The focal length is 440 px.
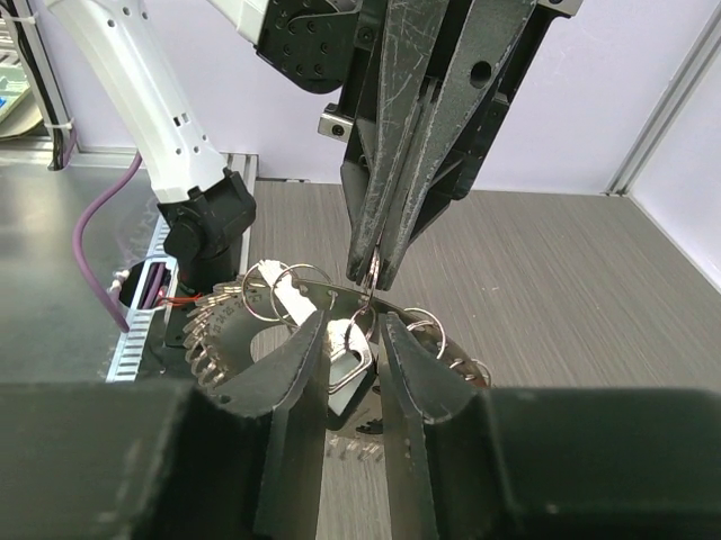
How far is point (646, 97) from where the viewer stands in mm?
771

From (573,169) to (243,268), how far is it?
2.185ft

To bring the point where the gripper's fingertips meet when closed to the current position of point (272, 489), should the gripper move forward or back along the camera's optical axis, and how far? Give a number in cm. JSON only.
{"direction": "back", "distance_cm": 8.8}

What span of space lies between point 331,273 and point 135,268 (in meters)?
0.245

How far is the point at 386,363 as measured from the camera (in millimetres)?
101

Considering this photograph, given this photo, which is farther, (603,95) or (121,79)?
(603,95)

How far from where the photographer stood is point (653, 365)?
0.542m

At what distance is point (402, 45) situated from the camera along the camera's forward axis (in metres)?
0.153

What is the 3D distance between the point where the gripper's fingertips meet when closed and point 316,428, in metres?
0.055

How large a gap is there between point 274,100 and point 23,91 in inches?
16.98

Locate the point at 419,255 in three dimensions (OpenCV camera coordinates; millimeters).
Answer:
(82, -19, 634)

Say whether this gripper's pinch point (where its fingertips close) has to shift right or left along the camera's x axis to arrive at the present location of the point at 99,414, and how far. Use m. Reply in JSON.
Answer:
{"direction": "left", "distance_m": 0.017}

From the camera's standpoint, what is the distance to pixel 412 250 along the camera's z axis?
0.641 meters

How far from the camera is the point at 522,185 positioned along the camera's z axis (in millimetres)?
870

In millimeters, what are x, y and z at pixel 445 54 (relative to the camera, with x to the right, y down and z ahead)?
(29, -76, 155)

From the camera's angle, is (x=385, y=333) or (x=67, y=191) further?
(x=67, y=191)

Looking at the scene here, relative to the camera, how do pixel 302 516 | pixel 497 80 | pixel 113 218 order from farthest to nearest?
1. pixel 113 218
2. pixel 497 80
3. pixel 302 516

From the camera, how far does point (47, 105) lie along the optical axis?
0.637 m

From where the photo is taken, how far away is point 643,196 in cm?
84.8

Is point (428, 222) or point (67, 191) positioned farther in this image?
point (67, 191)

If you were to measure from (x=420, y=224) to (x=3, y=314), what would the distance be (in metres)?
0.506

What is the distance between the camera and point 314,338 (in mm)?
111

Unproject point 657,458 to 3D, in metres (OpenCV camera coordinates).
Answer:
(0.021, 0.014, 0.031)

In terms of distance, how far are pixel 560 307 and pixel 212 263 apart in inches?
17.73

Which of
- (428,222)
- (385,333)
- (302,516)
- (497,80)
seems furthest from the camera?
(428,222)

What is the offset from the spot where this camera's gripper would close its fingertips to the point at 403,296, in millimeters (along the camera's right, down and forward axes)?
(57, 17, 423)

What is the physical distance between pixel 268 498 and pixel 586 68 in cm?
84.4
